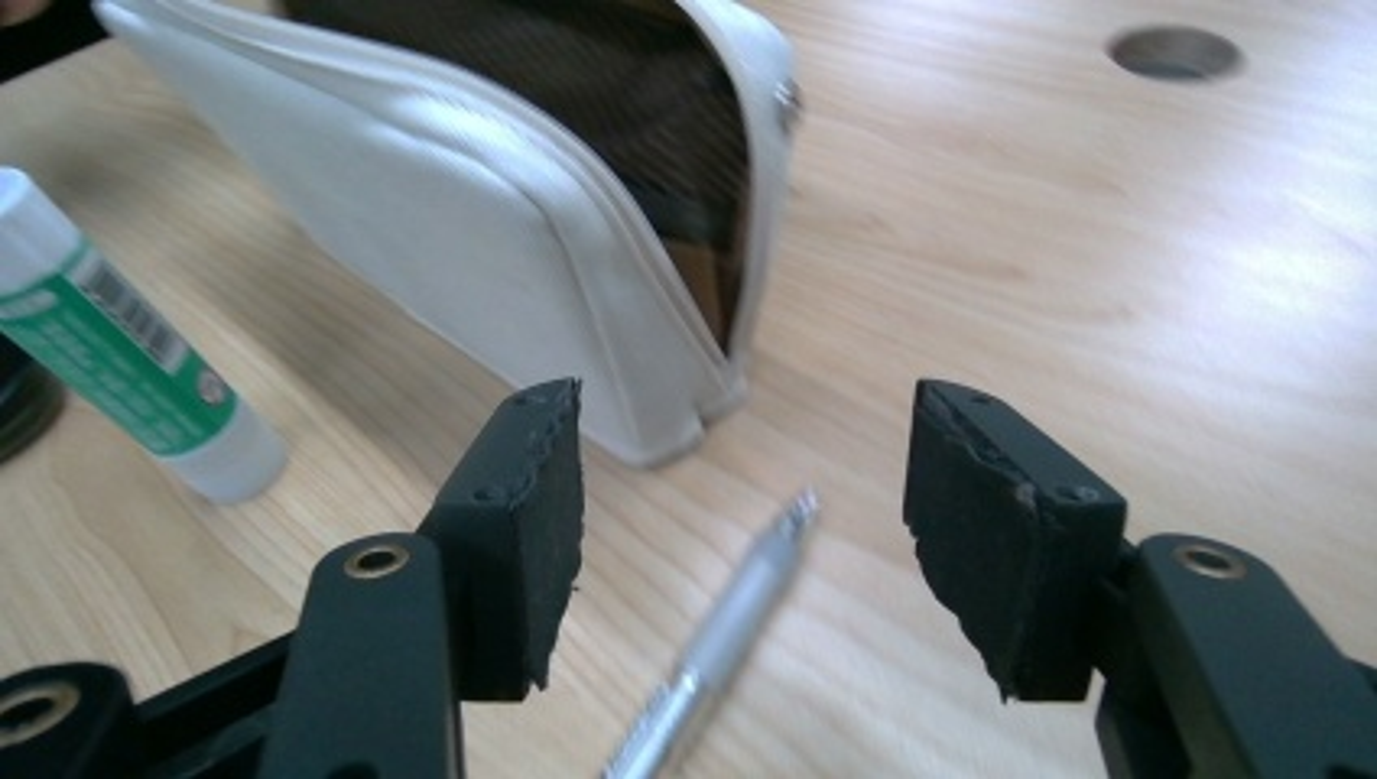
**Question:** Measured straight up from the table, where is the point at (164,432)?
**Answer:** Its height is 34 mm.

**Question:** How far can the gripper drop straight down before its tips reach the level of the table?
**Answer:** The drop is 69 mm.

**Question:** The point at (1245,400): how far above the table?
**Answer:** Its height is 0 mm.

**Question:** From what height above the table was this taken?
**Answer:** The camera is at 161 mm.

